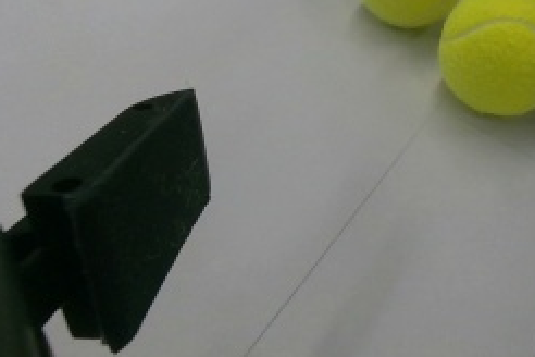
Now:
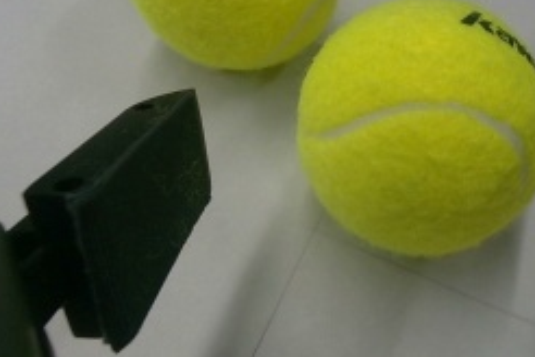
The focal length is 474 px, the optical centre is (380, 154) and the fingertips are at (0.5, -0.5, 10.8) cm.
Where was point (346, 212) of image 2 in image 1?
[464, 74]
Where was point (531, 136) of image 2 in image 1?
out of view
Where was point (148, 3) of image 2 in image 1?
out of view
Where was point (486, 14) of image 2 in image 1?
out of view
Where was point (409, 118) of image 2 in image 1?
[500, 25]
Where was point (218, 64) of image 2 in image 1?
[395, 18]
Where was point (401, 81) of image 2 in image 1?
[498, 9]
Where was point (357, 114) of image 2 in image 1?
[476, 24]
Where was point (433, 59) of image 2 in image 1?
[514, 1]
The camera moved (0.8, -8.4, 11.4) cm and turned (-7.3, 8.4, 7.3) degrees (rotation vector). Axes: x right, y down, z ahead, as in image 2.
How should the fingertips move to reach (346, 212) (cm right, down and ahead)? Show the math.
Match in image 1: (464, 74)
Lens distortion: small
Without the rotation = (464, 74) rotated by (7.3, -8.4, -7.3) degrees = (380, 6)
Disparity in y = 6 − 212 = -206 px
Pixels from centre = 6 − 154 = -148 px
Depth = (focal length × move down − pixels from centre × move ahead) ÷ disparity = (474 × (-8.4) − (-148) × 11.4) ÷ (-206) = (-3981.6 − (-1687.2)) ÷ (-206) = -2294.4 ÷ (-206) = 11.1 cm
Right of the camera = (x − centre x) × depth ÷ focal length = (346 − 380) × 11.1 ÷ 474 = -0.8 cm
Down from the camera = (y − centre y) × depth ÷ focal length = (212 − 154) × 11.1 ÷ 474 = 1.4 cm
Offset = (right, down, depth) − fingertips = (-0.8, 1.4, 11.1) − (0.5, -0.5, 10.8) = (-1.3, 1.9, 0.3) cm
Between the fingers? no
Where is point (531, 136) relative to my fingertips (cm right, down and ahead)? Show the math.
Match in image 1: out of view, so can't triangulate
Depth by eye ≈ 10.5 cm
Right of the camera = (x − centre x) × depth ÷ focal length = (531 − 380) × 10.5 ÷ 474 = 3.3 cm
Down from the camera = (y − centre y) × depth ÷ focal length = (136 − 154) × 10.5 ÷ 474 = -0.4 cm
Offset = (right, down, depth) − fingertips = (3.3, -0.4, 10.5) − (0.5, -0.5, 10.8) = (2.8, 0.1, -0.3) cm
Between the fingers? maybe
